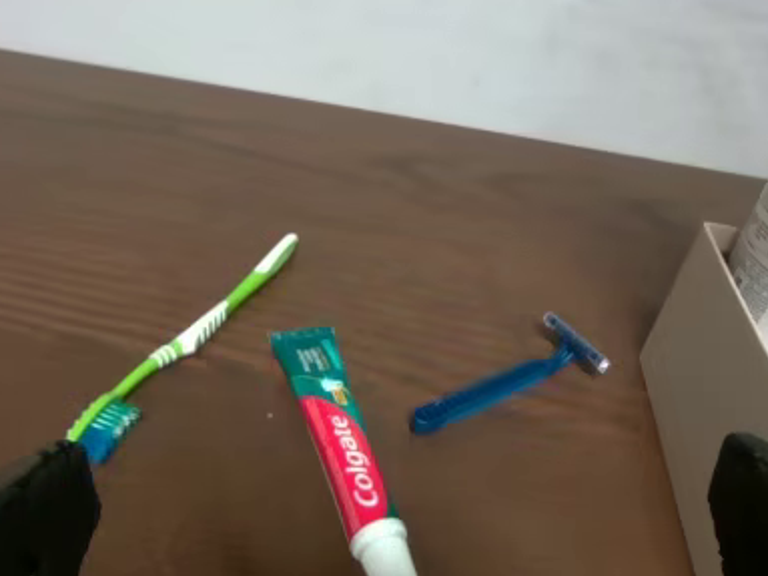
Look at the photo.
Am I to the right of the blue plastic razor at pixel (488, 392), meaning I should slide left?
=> No.
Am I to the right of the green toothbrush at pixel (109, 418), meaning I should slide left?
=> Yes.
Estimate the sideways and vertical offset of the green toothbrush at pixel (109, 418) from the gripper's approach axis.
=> 11.9 centimetres to the left, then 11.8 centimetres down.
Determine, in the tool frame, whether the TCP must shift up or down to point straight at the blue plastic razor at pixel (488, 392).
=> Down.
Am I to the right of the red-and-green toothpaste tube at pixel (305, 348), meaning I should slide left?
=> Yes.
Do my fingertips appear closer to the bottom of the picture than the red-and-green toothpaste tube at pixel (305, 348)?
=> Yes.
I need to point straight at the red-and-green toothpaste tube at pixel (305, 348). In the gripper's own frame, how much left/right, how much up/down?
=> 4.1 centimetres to the left, then 11.8 centimetres down.
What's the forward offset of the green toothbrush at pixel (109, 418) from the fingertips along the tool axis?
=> 14.5 centimetres.
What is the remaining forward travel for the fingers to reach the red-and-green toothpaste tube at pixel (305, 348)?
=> 19.7 centimetres.
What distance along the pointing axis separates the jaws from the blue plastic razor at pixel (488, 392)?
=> 18.7 centimetres.
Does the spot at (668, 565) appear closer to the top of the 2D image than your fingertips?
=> No.
